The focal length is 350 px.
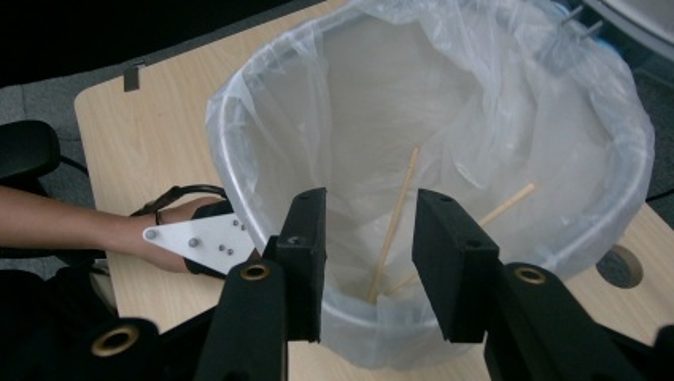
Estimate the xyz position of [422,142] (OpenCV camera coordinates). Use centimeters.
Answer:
(8.9, -5.0, 35.9)

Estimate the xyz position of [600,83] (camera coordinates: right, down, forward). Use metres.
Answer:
(0.139, -0.057, 0.181)

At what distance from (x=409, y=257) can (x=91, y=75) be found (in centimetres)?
155.6

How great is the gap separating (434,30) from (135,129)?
16.85 inches

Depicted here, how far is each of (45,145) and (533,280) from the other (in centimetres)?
55.2

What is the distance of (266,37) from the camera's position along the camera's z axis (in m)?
0.547

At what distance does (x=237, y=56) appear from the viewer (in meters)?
0.532

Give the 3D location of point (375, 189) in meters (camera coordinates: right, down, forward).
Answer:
(0.047, -0.001, 0.411)

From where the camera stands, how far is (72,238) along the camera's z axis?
0.323 m

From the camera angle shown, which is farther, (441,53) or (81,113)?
(81,113)

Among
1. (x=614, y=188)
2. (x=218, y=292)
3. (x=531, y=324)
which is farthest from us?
(x=218, y=292)

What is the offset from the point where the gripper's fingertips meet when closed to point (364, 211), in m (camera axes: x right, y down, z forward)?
(0.024, 0.019, 0.294)

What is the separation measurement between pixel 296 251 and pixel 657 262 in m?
0.479

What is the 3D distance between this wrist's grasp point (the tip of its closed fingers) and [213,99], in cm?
12.2

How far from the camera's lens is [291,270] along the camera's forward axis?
7.3 centimetres

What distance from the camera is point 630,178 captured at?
16.0cm

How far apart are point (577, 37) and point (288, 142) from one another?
0.604 ft

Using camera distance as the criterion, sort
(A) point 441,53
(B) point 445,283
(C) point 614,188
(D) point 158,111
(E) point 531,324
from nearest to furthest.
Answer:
(E) point 531,324, (B) point 445,283, (C) point 614,188, (A) point 441,53, (D) point 158,111

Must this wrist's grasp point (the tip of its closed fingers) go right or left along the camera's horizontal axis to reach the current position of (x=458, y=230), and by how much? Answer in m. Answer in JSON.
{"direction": "right", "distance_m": 0.019}

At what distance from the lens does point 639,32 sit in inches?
6.63

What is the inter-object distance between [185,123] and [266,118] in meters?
0.323

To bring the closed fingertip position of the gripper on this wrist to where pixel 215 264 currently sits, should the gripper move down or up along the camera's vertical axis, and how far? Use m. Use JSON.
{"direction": "down", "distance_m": 0.048}

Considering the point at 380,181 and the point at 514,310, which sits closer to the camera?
the point at 514,310

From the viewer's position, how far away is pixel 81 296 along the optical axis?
44.8 centimetres

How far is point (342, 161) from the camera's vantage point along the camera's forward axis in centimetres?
35.3

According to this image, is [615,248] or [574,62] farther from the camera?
[615,248]

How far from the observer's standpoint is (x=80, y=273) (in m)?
0.479
